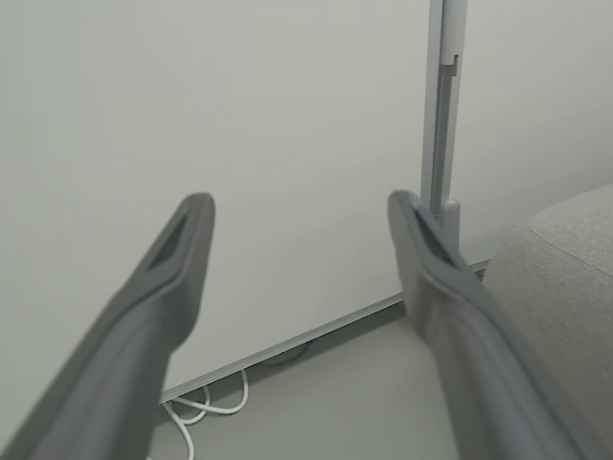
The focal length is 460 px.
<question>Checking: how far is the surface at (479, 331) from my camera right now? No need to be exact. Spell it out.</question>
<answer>Seventy millimetres</answer>
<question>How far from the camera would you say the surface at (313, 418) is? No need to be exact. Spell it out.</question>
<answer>Seven hundred fifty-three millimetres</answer>
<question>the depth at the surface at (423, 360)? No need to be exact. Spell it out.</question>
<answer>Eight hundred thirty-five millimetres</answer>
